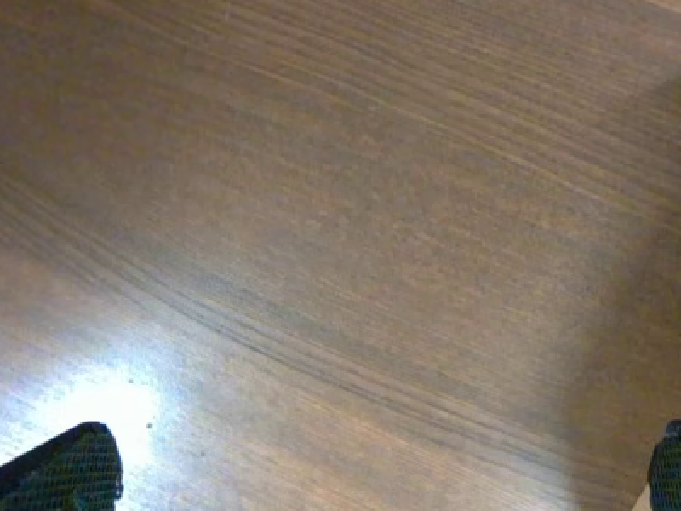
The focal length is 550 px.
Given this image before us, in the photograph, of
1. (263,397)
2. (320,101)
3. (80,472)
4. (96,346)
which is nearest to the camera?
(80,472)

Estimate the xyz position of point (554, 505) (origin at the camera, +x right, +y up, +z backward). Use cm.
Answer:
(12.8, -15.0, -31.9)

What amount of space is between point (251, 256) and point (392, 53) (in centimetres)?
14.8

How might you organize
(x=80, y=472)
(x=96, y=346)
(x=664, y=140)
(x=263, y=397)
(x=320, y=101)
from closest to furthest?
(x=80, y=472), (x=664, y=140), (x=320, y=101), (x=263, y=397), (x=96, y=346)

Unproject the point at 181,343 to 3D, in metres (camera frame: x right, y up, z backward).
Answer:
(-0.102, -0.057, -0.372)

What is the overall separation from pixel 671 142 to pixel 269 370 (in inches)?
10.64

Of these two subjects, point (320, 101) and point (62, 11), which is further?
point (62, 11)

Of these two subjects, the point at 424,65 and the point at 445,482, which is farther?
the point at 445,482

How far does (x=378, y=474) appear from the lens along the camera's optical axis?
347mm

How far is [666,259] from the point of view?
28.6 centimetres

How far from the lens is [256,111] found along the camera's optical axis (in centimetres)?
33.9

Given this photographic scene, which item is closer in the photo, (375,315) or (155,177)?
(375,315)

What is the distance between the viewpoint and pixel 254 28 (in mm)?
333

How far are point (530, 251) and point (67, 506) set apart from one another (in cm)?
26.8

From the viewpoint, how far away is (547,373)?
1.020ft

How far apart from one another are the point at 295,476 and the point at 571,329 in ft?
0.649

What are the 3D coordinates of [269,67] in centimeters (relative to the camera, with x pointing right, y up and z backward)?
(-4.1, 11.2, -33.3)

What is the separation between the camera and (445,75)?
0.307 metres

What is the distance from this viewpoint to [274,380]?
1.173ft

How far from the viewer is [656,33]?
27.4cm

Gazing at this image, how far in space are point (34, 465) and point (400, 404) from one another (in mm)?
277

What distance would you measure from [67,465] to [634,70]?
1.002 ft

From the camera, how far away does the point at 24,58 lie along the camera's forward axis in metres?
0.377
